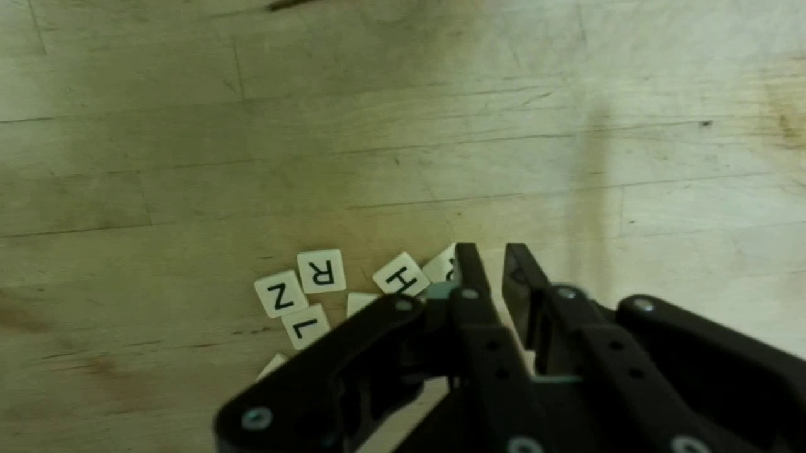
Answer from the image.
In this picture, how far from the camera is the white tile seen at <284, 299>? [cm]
around 20.3cm

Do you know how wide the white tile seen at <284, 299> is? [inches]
around 0.7in

